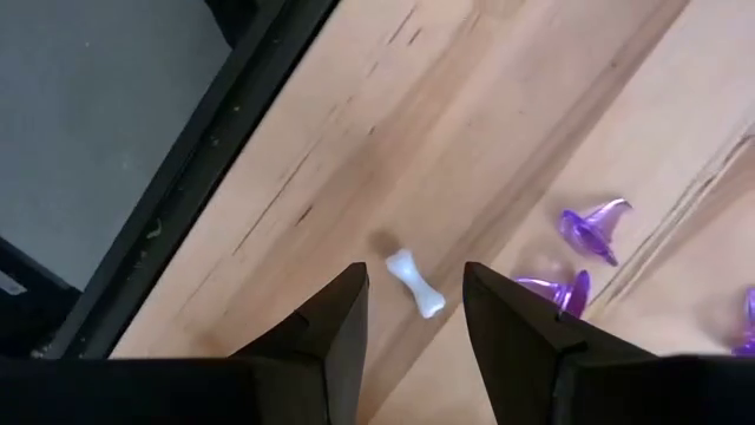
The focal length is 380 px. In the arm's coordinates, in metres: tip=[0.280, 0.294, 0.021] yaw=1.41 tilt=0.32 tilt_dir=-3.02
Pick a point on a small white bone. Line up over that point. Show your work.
Small white bone: at (402, 267)
Going straight down, the gripper lands at: (421, 261)
Offset right in the image ~ -0.006 m
Offset up in the image ~ -0.001 m
Image right, in the arm's axes = (cos(yaw), sin(yaw)) = (cos(1.41), sin(1.41)) = (0.160, 0.987)
Image up, in the arm's axes = (-sin(yaw), cos(yaw)) = (-0.987, 0.160)
Move = offset right * image right + offset up * image up = -0.006 * (0.160, 0.987) + (-0.001) * (-0.987, 0.160) = (0.000, -0.006) m
New position = tip + move = (0.280, 0.294) + (0.000, -0.006) = (0.280, 0.288) m
Length of the move = sqrt(0.000**2 + (-0.006)**2) = 0.006 m
Lined up already (within 0.02 m)? 0.006 < 0.02, so yes
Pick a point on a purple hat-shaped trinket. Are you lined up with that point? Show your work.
Purple hat-shaped trinket: at (585, 230)
Going straight down, the gripper lands at: (421, 261)
Offset right in the image ~ 0.056 m
Offset up in the image ~ 0.011 m
Image right, in the arm's axes = (cos(yaw), sin(yaw)) = (cos(1.41), sin(1.41)) = (0.160, 0.987)
Image up, in the arm's axes = (-sin(yaw), cos(yaw)) = (-0.987, 0.160)
Move = offset right * image right + offset up * image up = 0.056 * (0.160, 0.987) + 0.011 * (-0.987, 0.160) = (-0.002, 0.057) m
New position = tip + move = (0.280, 0.294) + (-0.002, 0.057) = (0.278, 0.351) m
Length of the move = sqrt((-0.002)**2 + 0.057**2) = 0.057 m
Lined up (within 0.02 m)? 0.057 >= 0.02, so no
